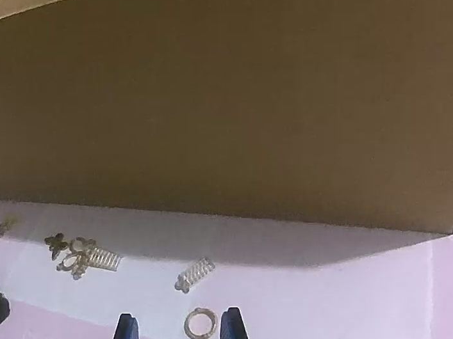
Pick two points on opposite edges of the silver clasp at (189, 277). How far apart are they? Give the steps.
Physical size ~ 1.8 cm
Opposite edges: (176, 290), (208, 261)
Size in the image = sqrt((208 - 176)**2 + (290 - 261)**2) = 43 px
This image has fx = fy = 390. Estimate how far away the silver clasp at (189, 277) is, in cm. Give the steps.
Depth = focal length * physical size / size in the image = 390 * 1.8 / 43 = 16.3 cm
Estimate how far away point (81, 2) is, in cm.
9.9
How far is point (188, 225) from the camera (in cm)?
18.3
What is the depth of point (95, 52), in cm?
11.6
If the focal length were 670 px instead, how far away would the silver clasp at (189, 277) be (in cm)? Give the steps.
Depth = focal length * physical size / size in the image = 670 * 1.8 / 43 = 28.0 cm
